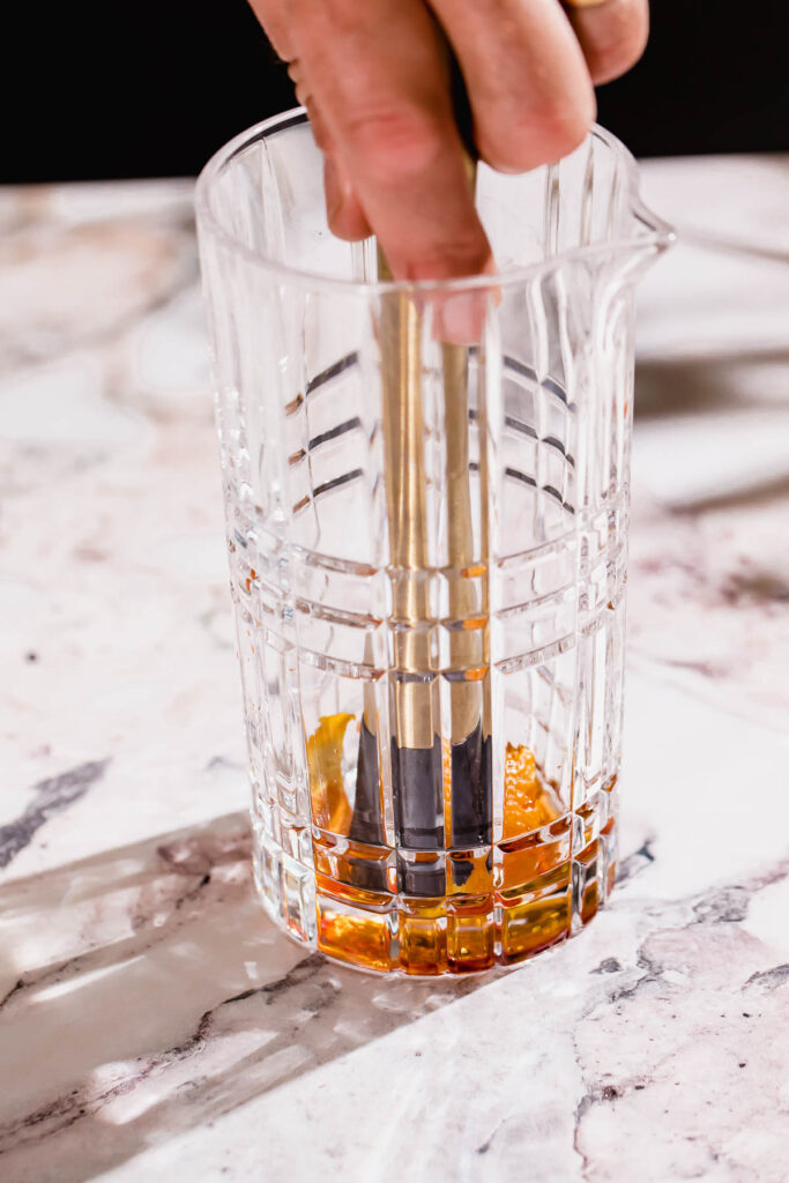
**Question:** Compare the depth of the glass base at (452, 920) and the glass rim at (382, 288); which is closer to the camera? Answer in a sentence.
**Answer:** That's the glass rim.

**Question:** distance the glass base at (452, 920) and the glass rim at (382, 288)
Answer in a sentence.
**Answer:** It comes to 14.4 cm.

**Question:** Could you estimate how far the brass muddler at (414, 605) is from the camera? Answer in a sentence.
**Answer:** It's roughly 48.3 cm from the lens.

